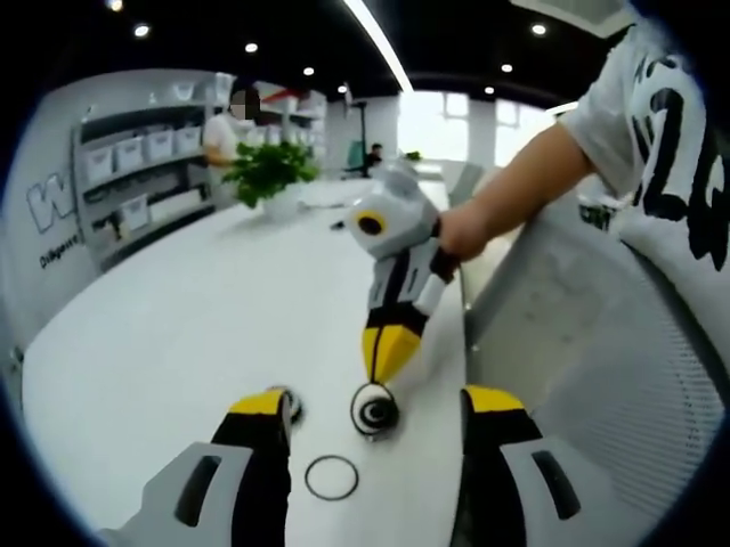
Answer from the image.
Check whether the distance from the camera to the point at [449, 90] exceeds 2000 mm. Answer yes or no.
Yes.
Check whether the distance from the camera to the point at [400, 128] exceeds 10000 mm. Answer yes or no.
No.
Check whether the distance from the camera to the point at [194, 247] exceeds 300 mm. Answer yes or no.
Yes.
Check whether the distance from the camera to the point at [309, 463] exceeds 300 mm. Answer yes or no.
No.
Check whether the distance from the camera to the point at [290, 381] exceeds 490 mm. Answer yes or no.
No.
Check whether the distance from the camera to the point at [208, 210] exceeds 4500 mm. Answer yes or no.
No.
